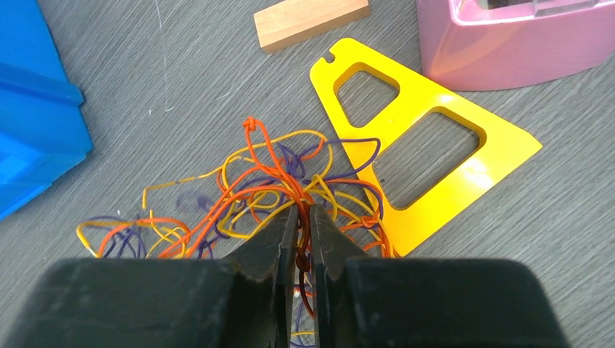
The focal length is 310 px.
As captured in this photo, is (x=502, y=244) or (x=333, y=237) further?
(x=502, y=244)

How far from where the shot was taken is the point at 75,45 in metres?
0.277

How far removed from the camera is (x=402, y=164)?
197mm

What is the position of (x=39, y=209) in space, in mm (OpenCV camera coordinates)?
(-246, 31, 283)

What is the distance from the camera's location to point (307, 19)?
205mm

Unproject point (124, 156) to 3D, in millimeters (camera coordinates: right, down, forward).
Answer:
(-153, -15, 258)

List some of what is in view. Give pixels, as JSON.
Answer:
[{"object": "cables", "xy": [240, 196]}]

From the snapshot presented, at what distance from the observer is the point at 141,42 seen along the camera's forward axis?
25.7 cm

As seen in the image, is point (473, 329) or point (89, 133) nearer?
point (473, 329)

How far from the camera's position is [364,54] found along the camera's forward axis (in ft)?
0.625

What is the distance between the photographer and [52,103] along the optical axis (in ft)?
0.804

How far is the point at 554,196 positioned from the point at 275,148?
17.1cm

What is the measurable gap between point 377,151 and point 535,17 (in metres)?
0.093

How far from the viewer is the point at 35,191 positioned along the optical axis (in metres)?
0.248

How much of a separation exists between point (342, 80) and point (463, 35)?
0.079 meters

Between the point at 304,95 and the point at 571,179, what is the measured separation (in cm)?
16.6

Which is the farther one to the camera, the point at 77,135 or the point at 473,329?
the point at 77,135

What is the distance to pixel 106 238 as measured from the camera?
0.260 meters
